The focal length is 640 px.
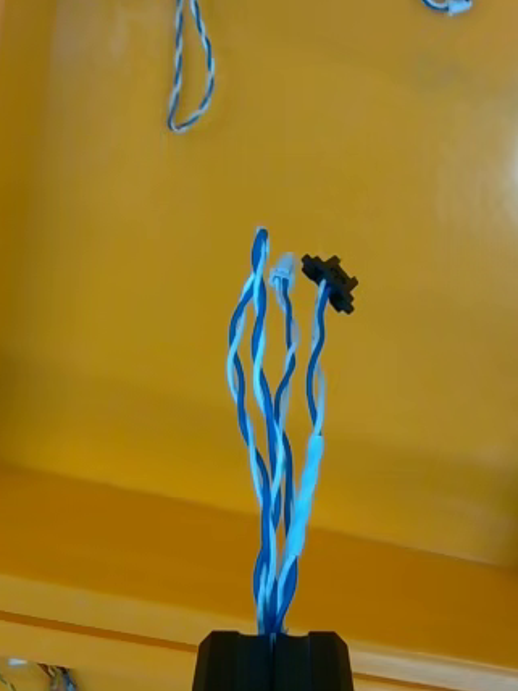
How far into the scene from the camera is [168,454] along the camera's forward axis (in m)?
0.28

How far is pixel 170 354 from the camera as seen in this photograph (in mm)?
269

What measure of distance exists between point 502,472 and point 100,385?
18.5cm

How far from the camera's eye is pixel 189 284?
0.26 metres

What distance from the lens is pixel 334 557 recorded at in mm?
284

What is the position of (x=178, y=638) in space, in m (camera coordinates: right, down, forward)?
(-0.029, 0.107, 0.233)

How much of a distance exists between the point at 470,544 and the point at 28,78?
0.28 metres

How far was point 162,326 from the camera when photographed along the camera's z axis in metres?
0.27

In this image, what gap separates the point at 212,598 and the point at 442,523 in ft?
0.39

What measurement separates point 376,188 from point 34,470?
0.622 ft

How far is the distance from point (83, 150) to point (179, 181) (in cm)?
3.8

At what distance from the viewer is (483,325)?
0.888 ft

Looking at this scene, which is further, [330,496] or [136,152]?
[330,496]

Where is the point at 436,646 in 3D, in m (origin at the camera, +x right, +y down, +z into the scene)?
(0.069, 0.117, 0.245)

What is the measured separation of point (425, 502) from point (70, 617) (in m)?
0.16

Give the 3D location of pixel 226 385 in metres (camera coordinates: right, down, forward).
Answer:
(-0.014, 0.017, 0.275)

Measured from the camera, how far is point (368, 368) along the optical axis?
274 mm

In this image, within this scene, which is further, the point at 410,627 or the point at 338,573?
the point at 338,573

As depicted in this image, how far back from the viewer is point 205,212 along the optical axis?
0.25m

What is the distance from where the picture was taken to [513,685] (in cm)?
24.4

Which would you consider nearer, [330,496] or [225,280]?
[225,280]
